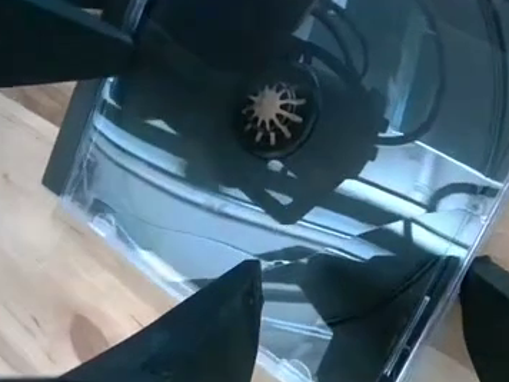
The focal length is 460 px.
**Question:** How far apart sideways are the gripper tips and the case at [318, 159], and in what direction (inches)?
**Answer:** left: 0.4 inches

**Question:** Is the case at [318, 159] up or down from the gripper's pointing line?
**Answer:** up

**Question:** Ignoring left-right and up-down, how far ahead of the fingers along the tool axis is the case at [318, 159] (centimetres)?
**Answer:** about 1.6 centimetres

